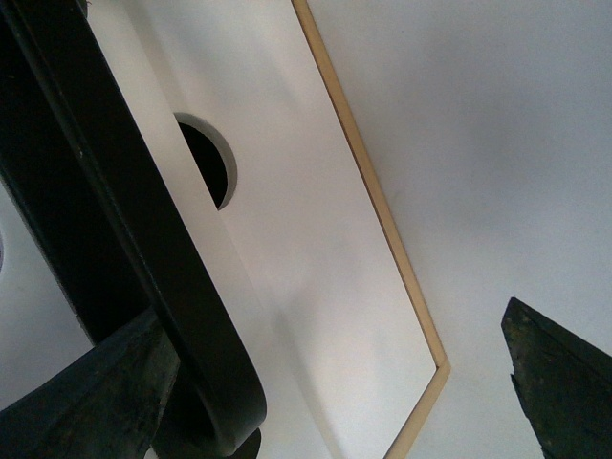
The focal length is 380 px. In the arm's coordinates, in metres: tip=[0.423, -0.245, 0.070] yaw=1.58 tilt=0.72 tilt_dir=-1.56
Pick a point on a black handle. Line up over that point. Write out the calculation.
Black handle: pixel (144, 239)
Going straight down, the gripper lands at: (495, 183)
Offset right in the image ≈ -0.030 m
Offset up in the image ≈ 0.025 m (measured parallel to the ground, though from here the point appears below the landing spot)
Image right, in the arm's axes = (cos(yaw), sin(yaw)) = (cos(1.58), sin(1.58)) = (-0.009, 1.000)
Image up, in the arm's axes = (-sin(yaw), cos(yaw)) = (-1.000, -0.009)
Move = offset right × image right + offset up × image up = -0.030 × (-0.009, 1.000) + 0.025 × (-1.000, -0.009) = (-0.025, -0.030) m
New position = tip + move = (0.423, -0.245) + (-0.025, -0.030) = (0.398, -0.275) m
Length of the move = √((-0.025)² + (-0.030)²) = 0.039 m
Lined up already (within 0.02 m)? 0.039 ≥ 0.02, so no
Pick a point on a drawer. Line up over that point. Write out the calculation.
Drawer: pixel (316, 219)
Going straight down, the gripper lands at: (495, 183)
Offset right in the image ≈ -0.057 m
Offset up in the image ≈ -0.015 m
Image right, in the arm's axes = (cos(yaw), sin(yaw)) = (cos(1.58), sin(1.58)) = (-0.009, 1.000)
Image up, in the arm's axes = (-sin(yaw), cos(yaw)) = (-1.000, -0.009)
Move = offset right × image right + offset up × image up = -0.057 × (-0.009, 1.000) + (-0.015) × (-1.000, -0.009) = (0.016, -0.057) m
New position = tip + move = (0.423, -0.245) + (0.016, -0.057) = (0.439, -0.302) m
Length of the move = √(0.016² + (-0.057)²) = 0.059 m
Lined up already (within 0.02 m)? 0.059 ≥ 0.02, so no
